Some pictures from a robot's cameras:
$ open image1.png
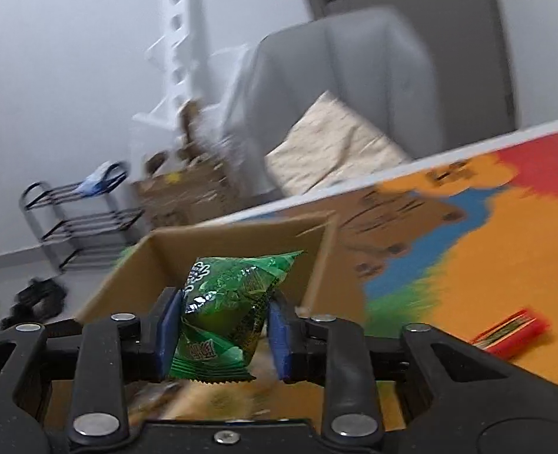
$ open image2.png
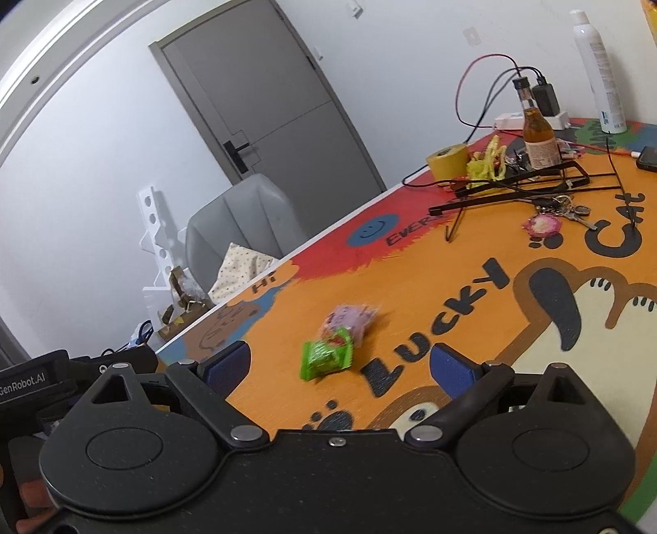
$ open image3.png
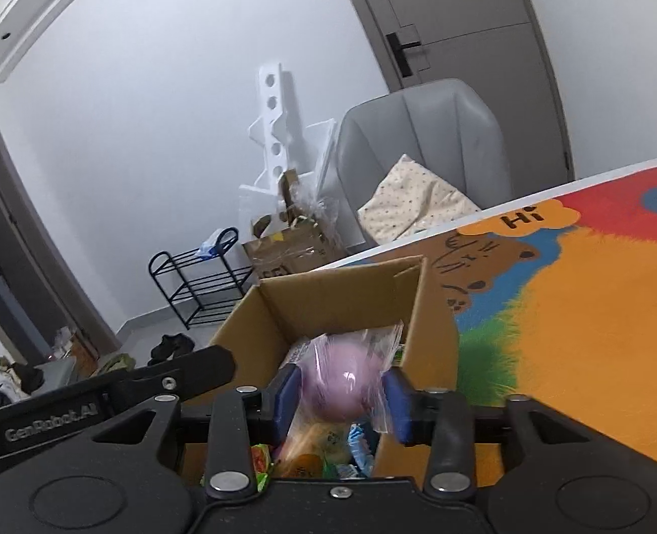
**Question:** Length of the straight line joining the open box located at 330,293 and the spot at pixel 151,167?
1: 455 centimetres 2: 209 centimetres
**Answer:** 2

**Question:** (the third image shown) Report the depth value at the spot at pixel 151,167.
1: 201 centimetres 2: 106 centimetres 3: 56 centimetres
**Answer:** 1

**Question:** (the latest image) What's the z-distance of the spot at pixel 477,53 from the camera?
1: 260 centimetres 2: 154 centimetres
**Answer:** 2

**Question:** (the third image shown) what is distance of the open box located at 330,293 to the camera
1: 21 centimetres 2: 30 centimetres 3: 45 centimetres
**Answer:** 2

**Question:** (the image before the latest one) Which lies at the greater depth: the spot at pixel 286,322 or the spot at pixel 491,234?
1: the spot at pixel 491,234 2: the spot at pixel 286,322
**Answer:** 2

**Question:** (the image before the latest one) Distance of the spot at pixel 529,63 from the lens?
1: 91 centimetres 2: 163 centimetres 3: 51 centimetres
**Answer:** 3

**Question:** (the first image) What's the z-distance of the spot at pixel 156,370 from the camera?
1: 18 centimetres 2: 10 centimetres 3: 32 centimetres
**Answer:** 2

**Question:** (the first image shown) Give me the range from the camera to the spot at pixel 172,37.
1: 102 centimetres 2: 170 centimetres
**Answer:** 2

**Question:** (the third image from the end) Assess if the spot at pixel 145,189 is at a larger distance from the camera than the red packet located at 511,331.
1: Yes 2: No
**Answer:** 1

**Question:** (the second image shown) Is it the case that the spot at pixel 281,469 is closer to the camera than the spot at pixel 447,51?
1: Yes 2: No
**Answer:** 1

